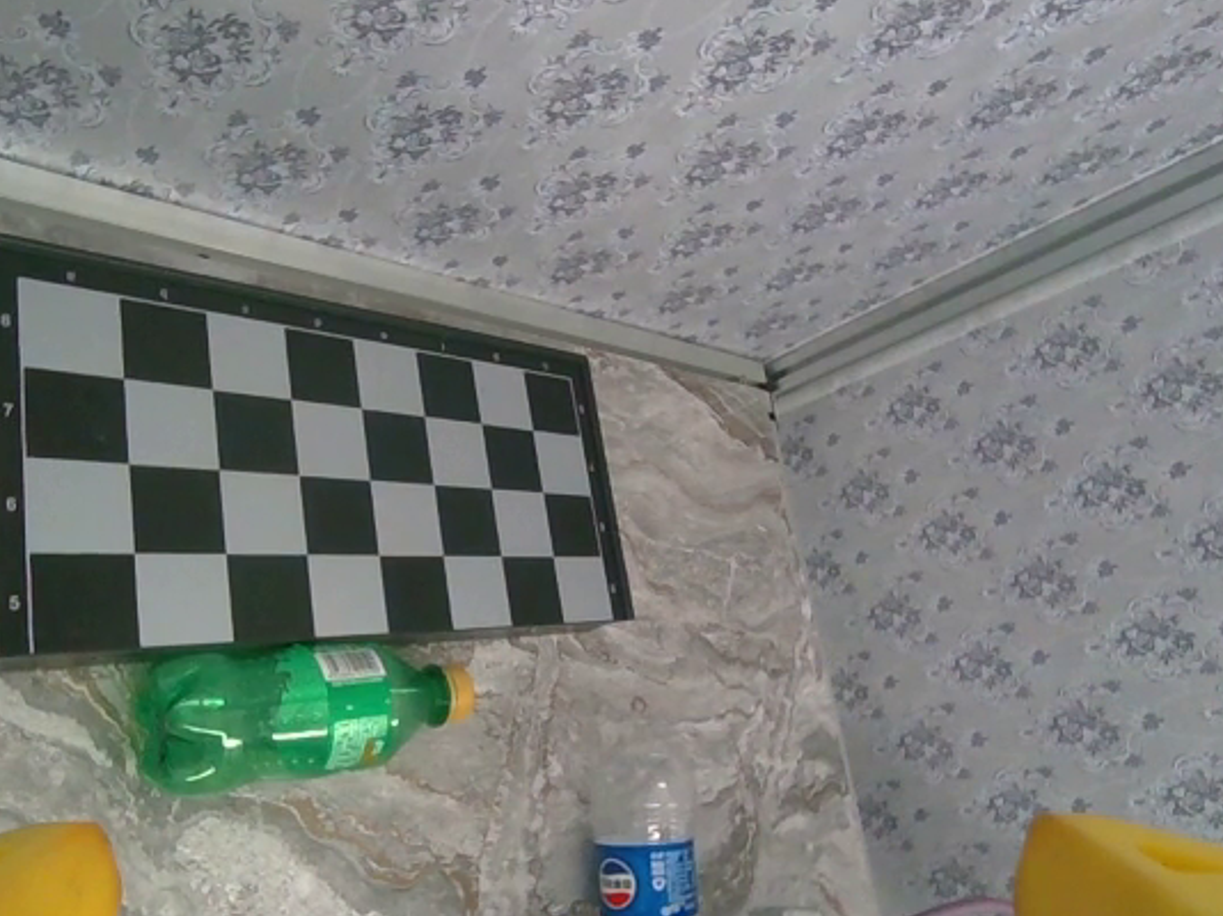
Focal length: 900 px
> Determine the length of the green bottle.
roughly 163mm
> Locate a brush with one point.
can't see any brush
